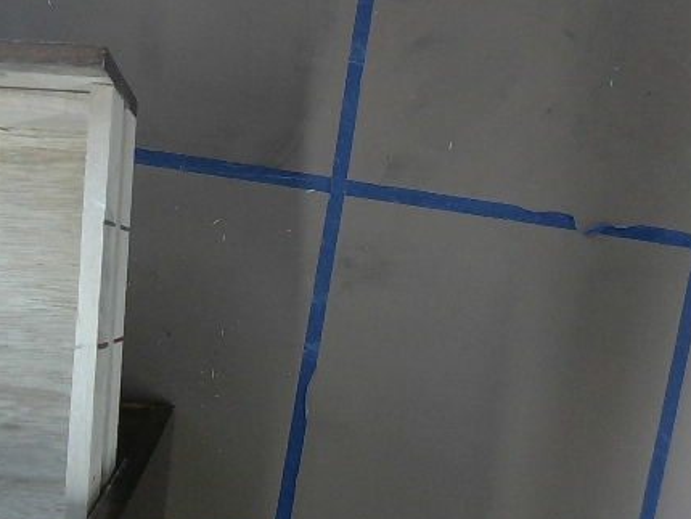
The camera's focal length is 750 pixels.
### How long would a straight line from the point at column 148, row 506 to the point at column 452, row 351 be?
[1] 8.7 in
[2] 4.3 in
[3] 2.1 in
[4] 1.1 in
1

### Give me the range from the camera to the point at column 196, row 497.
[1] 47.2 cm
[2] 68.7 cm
1

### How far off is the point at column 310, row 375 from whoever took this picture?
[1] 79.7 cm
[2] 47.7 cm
2

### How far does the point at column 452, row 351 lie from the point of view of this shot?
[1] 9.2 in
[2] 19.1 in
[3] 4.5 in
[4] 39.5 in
2

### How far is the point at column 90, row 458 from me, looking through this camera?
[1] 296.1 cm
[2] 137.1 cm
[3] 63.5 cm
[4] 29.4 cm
4

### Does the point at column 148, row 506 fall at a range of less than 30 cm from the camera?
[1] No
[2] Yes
1

